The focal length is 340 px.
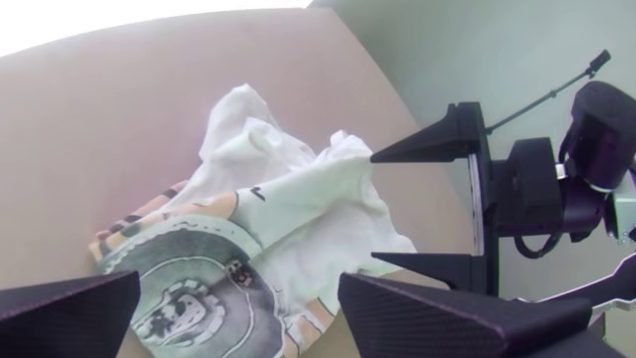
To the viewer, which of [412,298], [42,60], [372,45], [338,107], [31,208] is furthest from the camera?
[372,45]

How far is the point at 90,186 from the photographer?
241mm

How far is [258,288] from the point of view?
0.256 meters

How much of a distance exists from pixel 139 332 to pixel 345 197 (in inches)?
8.66

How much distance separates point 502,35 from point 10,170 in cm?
179.1

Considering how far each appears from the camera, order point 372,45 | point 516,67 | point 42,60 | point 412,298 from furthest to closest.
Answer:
1. point 372,45
2. point 516,67
3. point 42,60
4. point 412,298

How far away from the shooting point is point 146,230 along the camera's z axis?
21.3 cm

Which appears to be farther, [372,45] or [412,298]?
[372,45]

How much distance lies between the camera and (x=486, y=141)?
24.7cm

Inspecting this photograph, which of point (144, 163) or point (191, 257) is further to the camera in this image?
point (144, 163)

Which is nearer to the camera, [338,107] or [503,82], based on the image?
[338,107]

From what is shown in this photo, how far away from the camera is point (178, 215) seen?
8.66 inches

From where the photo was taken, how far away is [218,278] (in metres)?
0.240

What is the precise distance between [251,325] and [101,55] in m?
0.310

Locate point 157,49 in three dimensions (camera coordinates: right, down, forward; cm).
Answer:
(-18.0, -15.5, 34.5)

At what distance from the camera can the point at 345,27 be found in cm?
69.3

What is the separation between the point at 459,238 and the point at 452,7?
4.322 feet

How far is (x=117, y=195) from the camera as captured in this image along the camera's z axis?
25.6 centimetres

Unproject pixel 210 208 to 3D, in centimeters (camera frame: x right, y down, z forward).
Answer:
(-7.6, 2.1, 23.2)

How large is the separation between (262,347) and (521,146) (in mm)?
228

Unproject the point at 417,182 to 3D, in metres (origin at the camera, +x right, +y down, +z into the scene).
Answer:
(0.185, 0.006, 0.609)

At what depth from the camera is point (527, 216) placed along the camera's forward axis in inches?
7.80

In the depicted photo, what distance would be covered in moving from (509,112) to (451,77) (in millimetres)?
348
